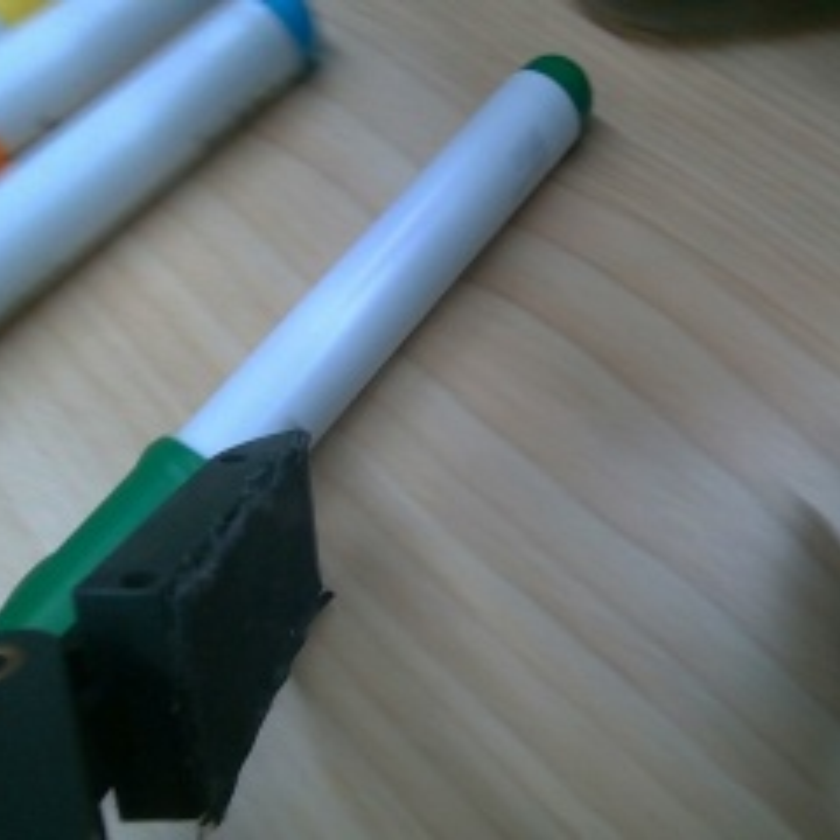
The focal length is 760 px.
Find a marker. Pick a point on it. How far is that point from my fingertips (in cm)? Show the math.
Where the fingertips would meet: at (583, 465), depth ≈ 11.2 cm
Marker: at (295, 383), depth ≈ 10.7 cm
Forward = object depth − fingertip depth = 10.7 − 11.2 = -0.5 cm
Right of the fingertips ≈ -4.1 cm
Down from the fingertips ≈ -1.2 cm
Total distance = √(forward² + right² + down²) = √((-0.5)² + (-4.1)² + (-1.2)²) = 4.3 cm
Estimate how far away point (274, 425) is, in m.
0.105
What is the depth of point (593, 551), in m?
0.106
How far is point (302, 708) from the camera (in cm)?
9.7
